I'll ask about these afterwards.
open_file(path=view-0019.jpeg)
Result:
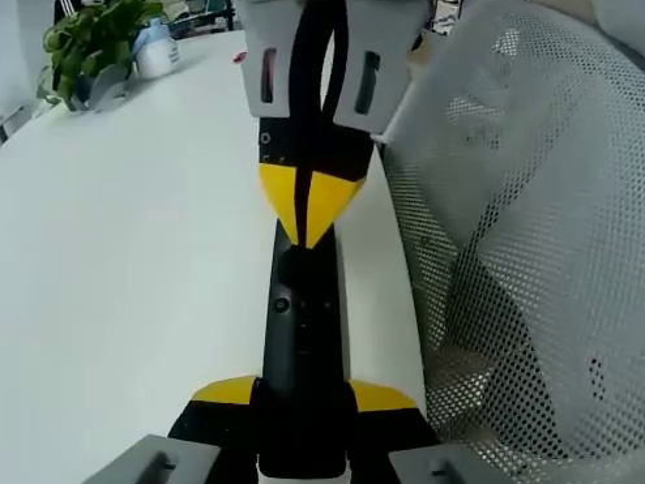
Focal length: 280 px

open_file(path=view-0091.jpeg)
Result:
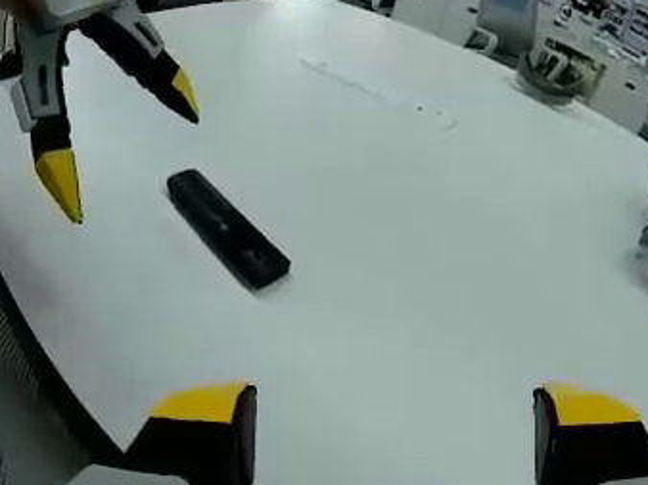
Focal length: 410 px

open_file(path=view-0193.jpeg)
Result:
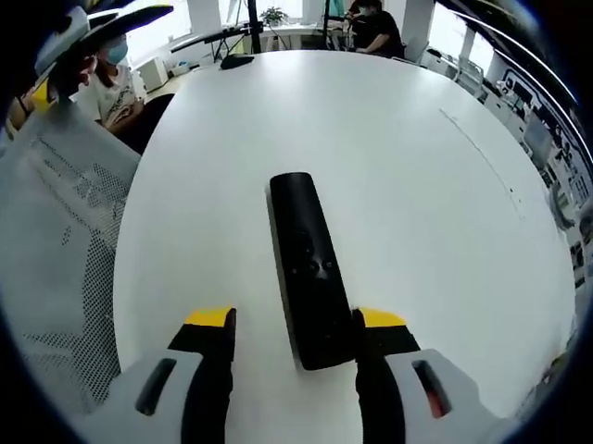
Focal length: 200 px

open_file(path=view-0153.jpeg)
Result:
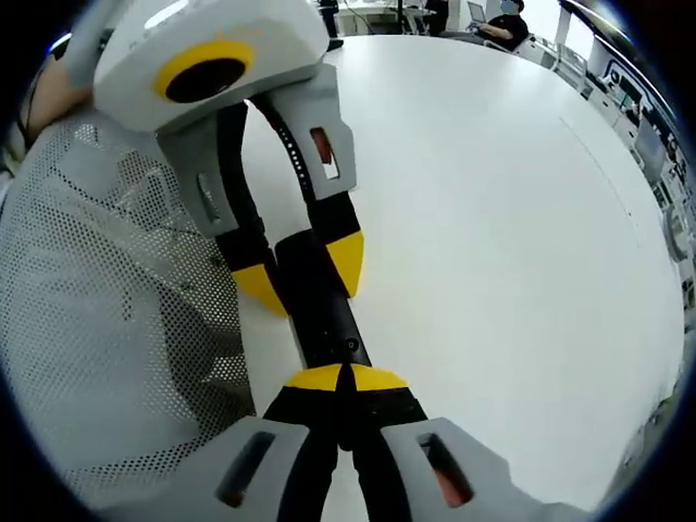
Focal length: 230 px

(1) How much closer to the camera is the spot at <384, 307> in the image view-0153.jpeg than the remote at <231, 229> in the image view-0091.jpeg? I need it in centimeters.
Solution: 17.9 centimeters
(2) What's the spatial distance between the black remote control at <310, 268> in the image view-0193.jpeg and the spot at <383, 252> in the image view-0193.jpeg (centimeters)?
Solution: 6.1 centimeters
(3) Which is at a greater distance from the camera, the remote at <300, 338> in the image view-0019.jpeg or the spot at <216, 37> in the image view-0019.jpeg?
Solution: The spot at <216, 37> in the image view-0019.jpeg
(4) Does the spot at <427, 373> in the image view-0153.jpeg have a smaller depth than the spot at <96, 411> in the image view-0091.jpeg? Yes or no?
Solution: Yes
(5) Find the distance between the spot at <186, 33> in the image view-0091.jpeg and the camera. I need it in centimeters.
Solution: 71.2 centimeters
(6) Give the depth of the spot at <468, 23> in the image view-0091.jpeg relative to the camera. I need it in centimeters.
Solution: 225.1 centimeters
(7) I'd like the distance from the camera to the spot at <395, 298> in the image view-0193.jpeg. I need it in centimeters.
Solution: 12.2 centimeters
